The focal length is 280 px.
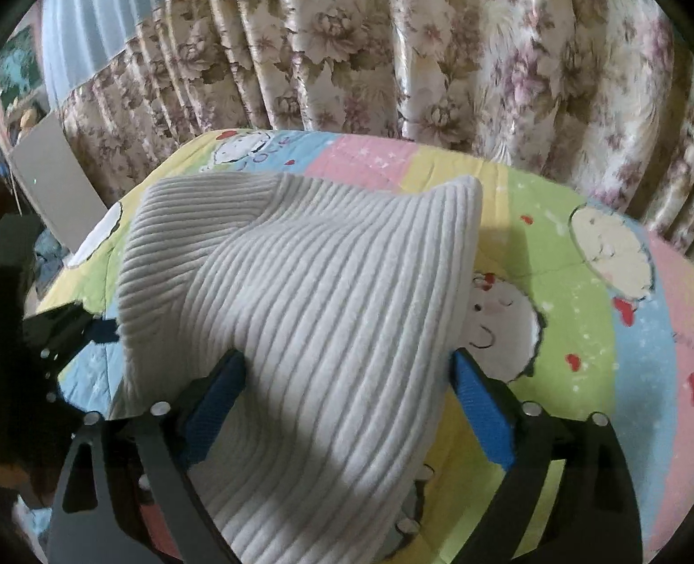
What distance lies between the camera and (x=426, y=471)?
121 mm

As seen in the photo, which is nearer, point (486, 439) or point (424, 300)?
point (486, 439)

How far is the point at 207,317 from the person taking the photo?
0.123m

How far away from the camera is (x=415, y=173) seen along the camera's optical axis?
0.276 meters

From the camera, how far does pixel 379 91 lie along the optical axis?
1.648ft

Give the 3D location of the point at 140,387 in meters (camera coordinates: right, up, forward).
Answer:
(-0.115, -0.059, 0.114)

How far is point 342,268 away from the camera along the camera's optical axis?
12.3 cm

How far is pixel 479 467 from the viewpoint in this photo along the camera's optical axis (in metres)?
0.117

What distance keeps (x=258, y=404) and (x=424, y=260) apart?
0.098 meters

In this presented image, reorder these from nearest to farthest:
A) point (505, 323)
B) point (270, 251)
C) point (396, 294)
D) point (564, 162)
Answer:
point (396, 294), point (270, 251), point (505, 323), point (564, 162)

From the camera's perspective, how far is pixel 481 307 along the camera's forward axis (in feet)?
0.581

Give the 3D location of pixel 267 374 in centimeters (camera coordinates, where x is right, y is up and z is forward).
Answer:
(-3.3, -3.8, 10.7)

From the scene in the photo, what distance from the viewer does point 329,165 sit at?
30.1 cm

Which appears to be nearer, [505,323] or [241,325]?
[241,325]

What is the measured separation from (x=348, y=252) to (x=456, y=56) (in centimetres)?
50.1

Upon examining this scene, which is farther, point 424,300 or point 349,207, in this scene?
point 349,207

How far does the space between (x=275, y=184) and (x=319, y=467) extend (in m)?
0.167

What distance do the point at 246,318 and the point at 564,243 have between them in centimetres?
27.1

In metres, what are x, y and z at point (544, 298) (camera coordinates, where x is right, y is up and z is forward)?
(0.152, -0.013, 0.174)

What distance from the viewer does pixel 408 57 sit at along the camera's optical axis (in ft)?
1.159

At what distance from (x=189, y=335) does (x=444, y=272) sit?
0.426 ft

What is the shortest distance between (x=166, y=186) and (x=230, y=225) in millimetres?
55

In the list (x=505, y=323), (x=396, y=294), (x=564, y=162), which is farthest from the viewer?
(x=564, y=162)
